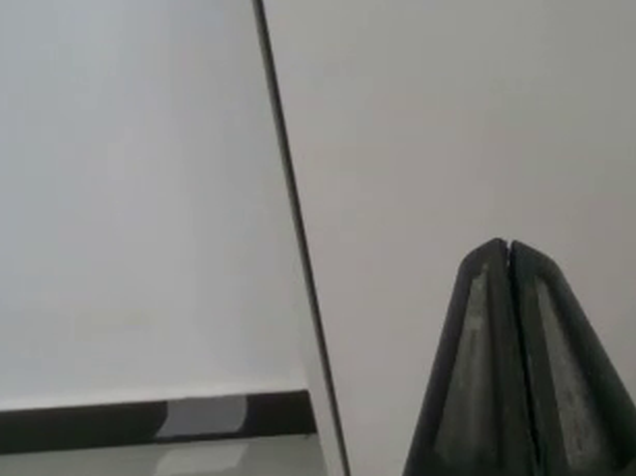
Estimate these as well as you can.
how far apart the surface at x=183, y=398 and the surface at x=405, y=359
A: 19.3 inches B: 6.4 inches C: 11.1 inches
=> A
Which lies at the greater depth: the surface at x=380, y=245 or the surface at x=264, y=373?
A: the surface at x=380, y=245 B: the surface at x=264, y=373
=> B
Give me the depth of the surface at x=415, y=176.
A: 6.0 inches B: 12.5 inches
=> B
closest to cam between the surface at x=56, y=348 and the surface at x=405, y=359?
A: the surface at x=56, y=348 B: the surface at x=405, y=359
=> B
